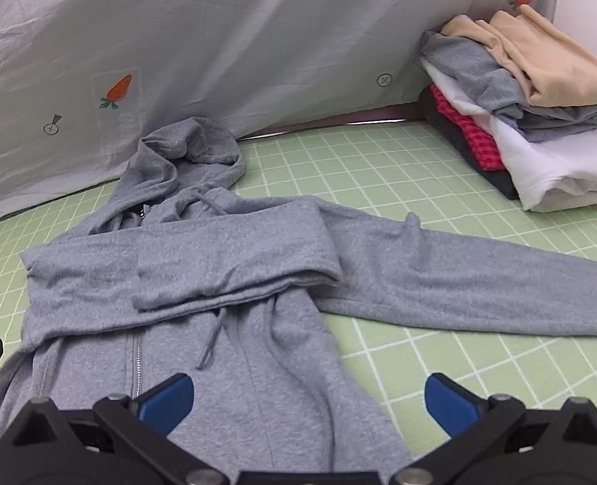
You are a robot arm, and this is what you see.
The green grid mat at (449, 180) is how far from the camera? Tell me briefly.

About 18.4in.

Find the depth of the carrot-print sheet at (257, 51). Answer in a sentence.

I'd estimate 19.1in.

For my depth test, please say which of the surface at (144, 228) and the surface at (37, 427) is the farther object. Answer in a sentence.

The surface at (144, 228), it's more distant.

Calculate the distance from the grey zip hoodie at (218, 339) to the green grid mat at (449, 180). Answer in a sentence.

They're about 14.8in apart.

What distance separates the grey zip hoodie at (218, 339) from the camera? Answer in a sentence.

Its depth is about 10.5in.

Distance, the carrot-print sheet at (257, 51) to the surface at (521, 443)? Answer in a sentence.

It's about 21.8in.

